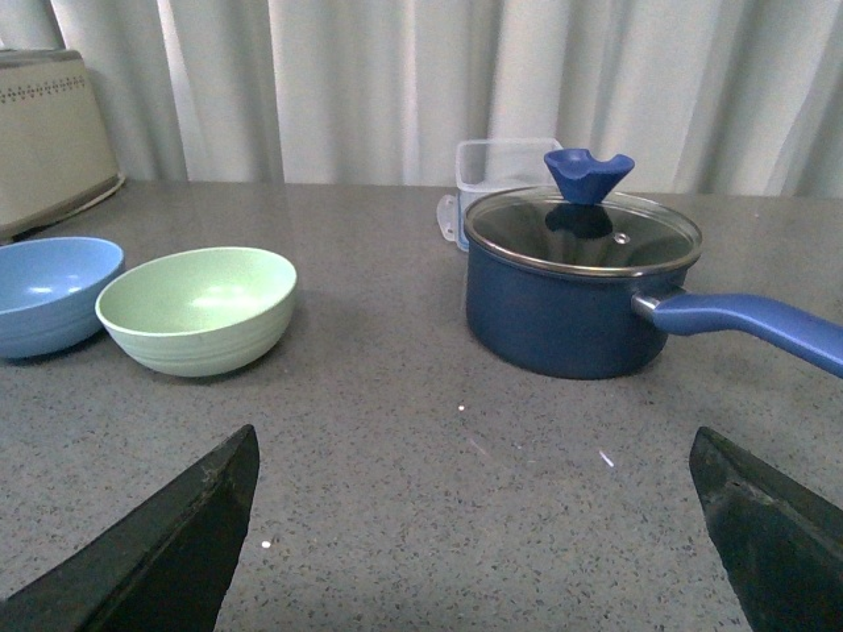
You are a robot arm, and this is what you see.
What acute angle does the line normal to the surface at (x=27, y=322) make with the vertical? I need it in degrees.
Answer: Approximately 75°
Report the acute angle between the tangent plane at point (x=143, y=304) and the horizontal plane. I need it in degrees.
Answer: Approximately 65°
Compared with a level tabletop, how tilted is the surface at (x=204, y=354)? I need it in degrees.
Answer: Approximately 76°
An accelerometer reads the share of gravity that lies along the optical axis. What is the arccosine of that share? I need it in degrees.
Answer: Approximately 60°
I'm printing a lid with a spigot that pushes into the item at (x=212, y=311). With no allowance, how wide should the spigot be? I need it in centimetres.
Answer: Approximately 12.8 centimeters
